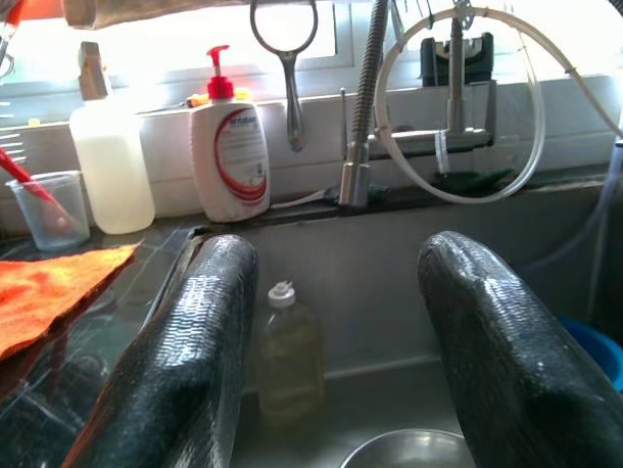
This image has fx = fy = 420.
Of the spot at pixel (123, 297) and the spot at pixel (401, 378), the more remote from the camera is the spot at pixel (401, 378).
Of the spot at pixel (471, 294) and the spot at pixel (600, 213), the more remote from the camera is the spot at pixel (600, 213).
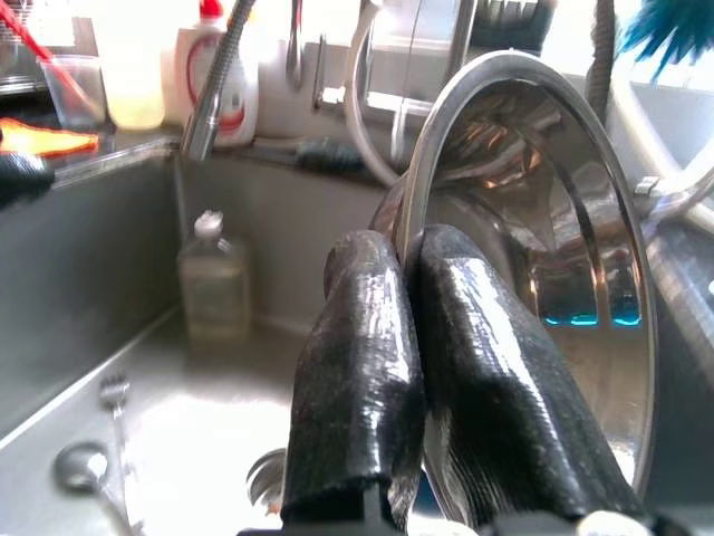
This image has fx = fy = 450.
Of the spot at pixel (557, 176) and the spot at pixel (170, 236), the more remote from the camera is the spot at pixel (170, 236).
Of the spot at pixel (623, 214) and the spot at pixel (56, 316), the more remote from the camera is the spot at pixel (56, 316).
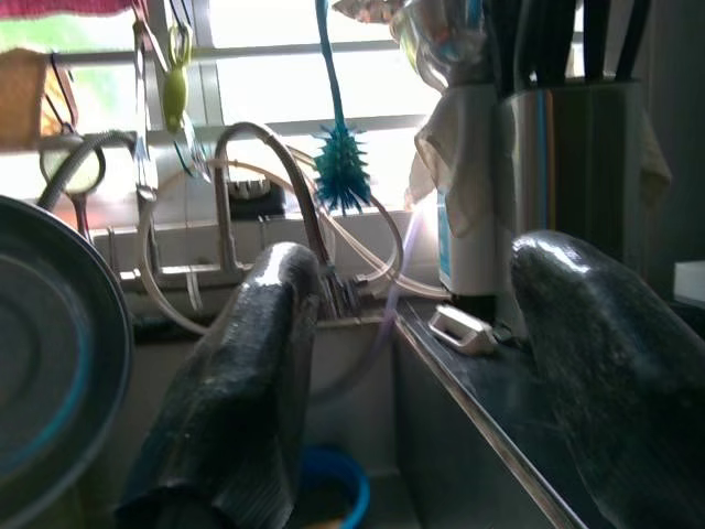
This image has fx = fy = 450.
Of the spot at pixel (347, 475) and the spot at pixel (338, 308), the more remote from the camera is the spot at pixel (347, 475).
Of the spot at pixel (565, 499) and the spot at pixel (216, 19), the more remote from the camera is the spot at pixel (216, 19).
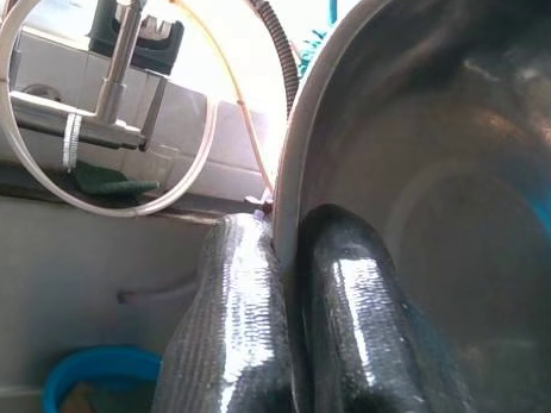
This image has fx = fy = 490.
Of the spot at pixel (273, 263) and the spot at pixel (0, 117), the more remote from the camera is the spot at pixel (0, 117).
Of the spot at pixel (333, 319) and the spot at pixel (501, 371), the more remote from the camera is the spot at pixel (501, 371).
